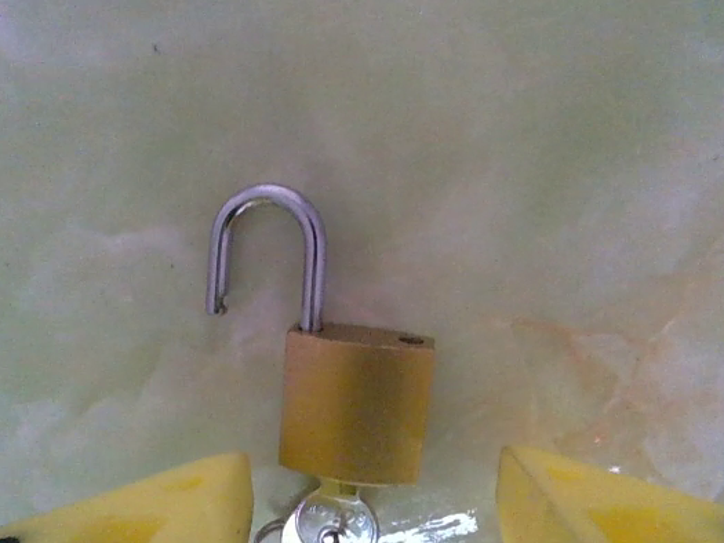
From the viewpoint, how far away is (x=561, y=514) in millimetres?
67

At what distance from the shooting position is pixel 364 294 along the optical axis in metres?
0.096

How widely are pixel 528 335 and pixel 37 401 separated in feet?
0.303

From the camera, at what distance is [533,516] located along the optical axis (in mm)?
77

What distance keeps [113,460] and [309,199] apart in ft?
0.206

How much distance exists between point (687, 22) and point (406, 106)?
48mm

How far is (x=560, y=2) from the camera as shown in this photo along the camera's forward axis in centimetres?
8.7

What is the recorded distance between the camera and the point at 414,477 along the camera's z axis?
0.090m

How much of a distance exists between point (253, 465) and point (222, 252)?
41mm

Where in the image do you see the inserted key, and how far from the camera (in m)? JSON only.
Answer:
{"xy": [334, 527], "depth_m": 0.103}

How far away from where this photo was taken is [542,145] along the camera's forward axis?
0.297 feet

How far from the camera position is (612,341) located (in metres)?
0.095

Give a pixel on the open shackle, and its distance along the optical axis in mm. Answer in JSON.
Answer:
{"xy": [269, 193], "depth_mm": 93}

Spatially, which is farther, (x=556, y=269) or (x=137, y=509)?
(x=556, y=269)

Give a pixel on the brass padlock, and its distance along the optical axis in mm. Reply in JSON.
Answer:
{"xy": [357, 403], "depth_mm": 87}

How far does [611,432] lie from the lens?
0.098m

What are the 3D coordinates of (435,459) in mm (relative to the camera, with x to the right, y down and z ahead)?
(14, 35, 100)

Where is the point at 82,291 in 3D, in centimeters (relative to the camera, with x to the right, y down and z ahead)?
(-5.1, 0.4, 9.8)

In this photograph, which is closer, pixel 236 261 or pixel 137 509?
pixel 137 509
